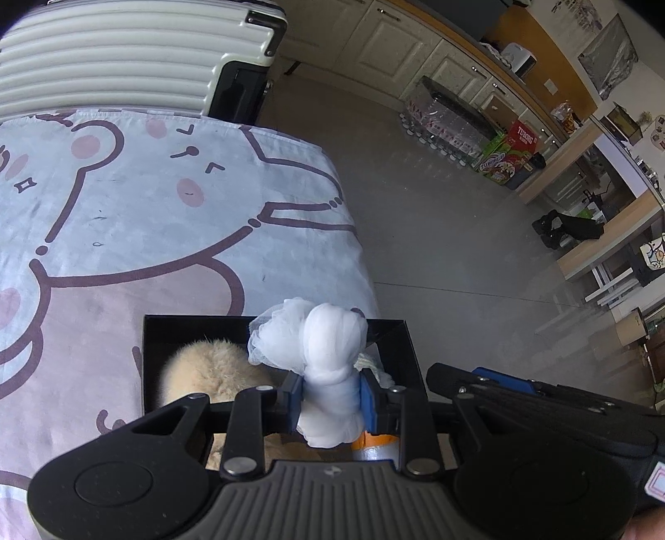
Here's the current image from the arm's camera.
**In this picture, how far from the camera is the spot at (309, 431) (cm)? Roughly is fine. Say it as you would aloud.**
Fourteen centimetres

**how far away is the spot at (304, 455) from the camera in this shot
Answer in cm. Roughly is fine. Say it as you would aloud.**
Twenty centimetres

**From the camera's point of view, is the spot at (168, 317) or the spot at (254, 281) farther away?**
The spot at (254, 281)

